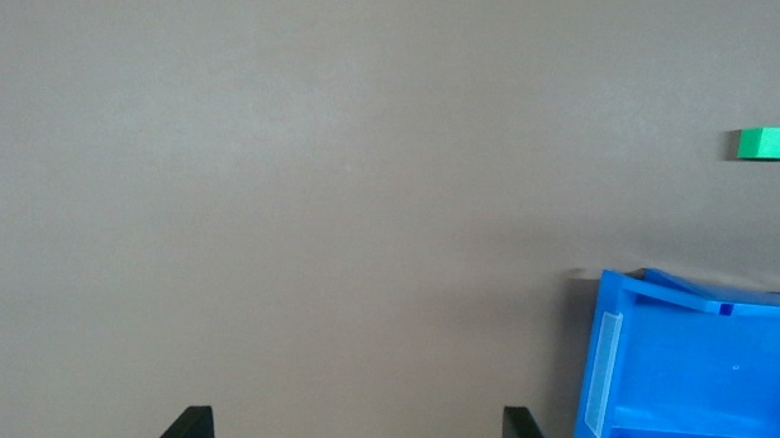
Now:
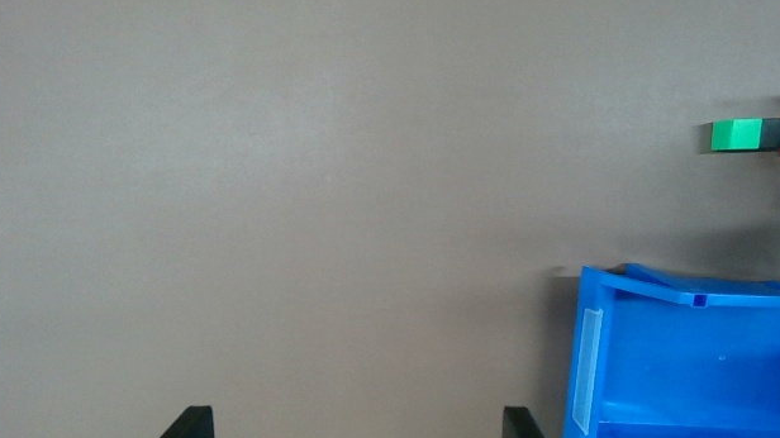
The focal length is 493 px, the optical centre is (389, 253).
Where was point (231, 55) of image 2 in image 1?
[255, 36]
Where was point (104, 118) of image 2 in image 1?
[121, 95]
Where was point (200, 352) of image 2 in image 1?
[209, 339]
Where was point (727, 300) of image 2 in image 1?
[754, 310]
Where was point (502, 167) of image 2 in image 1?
[526, 165]
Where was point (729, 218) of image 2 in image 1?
[754, 227]
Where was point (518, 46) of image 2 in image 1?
[549, 41]
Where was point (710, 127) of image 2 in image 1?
[739, 134]
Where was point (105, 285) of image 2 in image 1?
[115, 267]
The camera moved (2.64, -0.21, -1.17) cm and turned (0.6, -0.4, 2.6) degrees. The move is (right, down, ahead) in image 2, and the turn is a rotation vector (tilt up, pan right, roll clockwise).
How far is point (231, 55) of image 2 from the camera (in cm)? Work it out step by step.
In image 1: (255, 36)
Lens distortion: small
Corrected for the turn = (255, 36) rotated by (-0.6, 0.4, -2.6) degrees = (250, 49)
Parallax in x = 250 - 231 = 19 px
Pixels from centre = 250 - 389 = -139 px
Depth = (focal length * move right - pixels from centre * move ahead) / parallax = (493 * 2.64 - (-139) * (-1.17)) / 19 = (1301.52 - 162.63) / 19 = 1138.89 / 19 = 59.9 cm
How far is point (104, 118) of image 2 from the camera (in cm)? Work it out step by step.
In image 1: (121, 95)
Lens distortion: small
Corrected for the turn = (121, 95) rotated by (-0.6, 0.4, -2.6) degrees = (120, 113)
Parallax in x = 120 - 104 = 16 px
Pixels from centre = 120 - 389 = -269 px
Depth = (focal length * move right - pixels from centre * move ahead) / parallax = (493 * 2.64 - (-269) * (-1.17)) / 16 = (1301.52 - 314.73) / 16 = 986.79 / 16 = 61.7 cm
